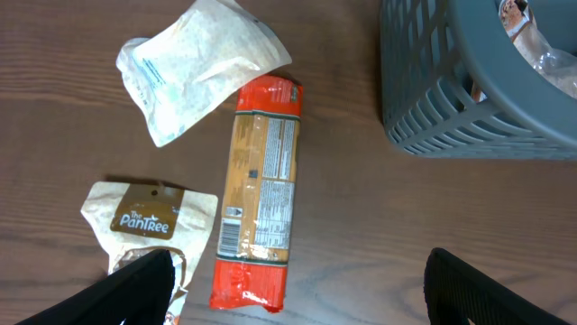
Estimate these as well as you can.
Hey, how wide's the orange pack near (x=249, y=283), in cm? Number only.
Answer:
8
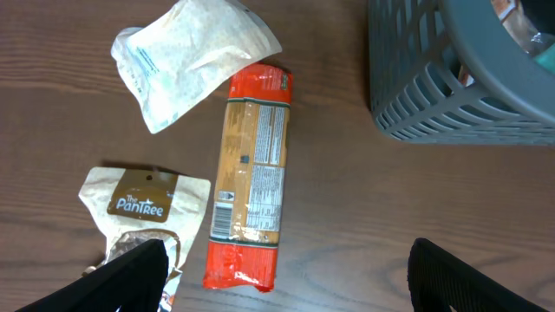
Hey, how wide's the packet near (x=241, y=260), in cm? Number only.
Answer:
8
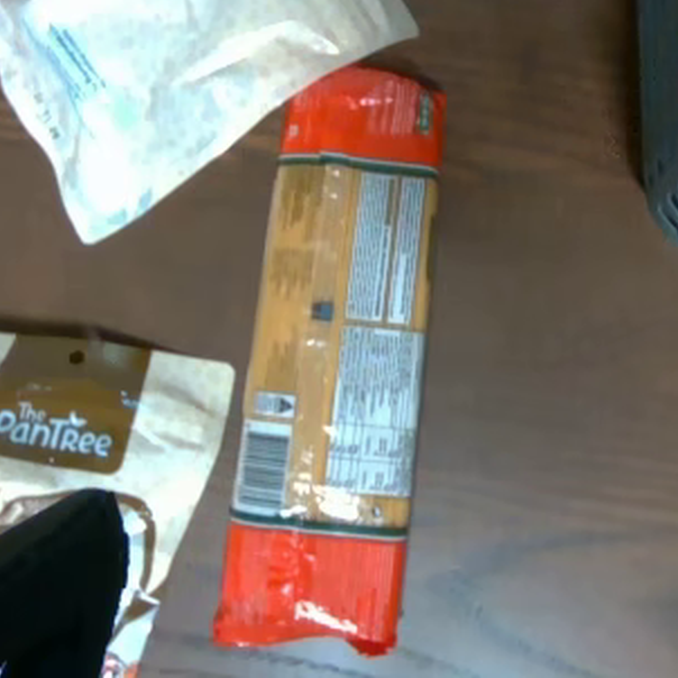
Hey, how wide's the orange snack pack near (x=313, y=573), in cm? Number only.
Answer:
9
